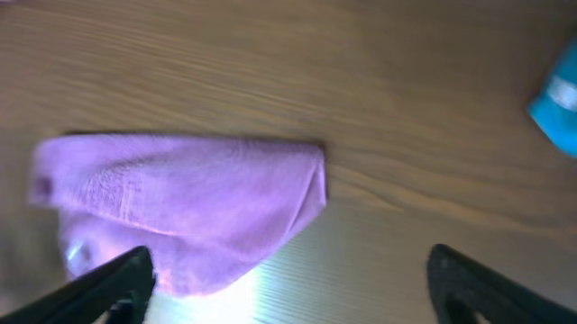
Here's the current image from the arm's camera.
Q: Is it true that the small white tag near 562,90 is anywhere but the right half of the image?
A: no
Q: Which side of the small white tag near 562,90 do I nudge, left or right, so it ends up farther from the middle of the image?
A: left
